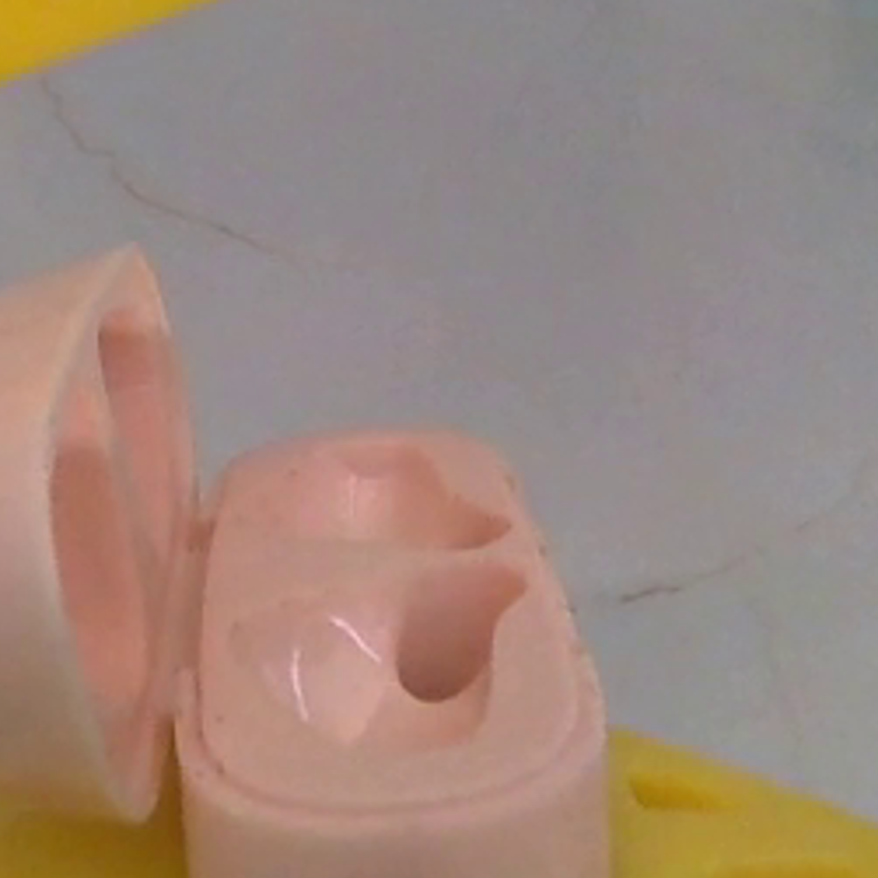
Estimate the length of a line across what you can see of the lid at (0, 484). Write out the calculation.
True size ≈ 2.5 cm
Edges: (0, 295), (0, 795)
Size in the image = 795 − 295 = 500 px
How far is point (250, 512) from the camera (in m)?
0.077
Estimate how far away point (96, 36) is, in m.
0.086
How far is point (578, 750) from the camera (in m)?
0.060
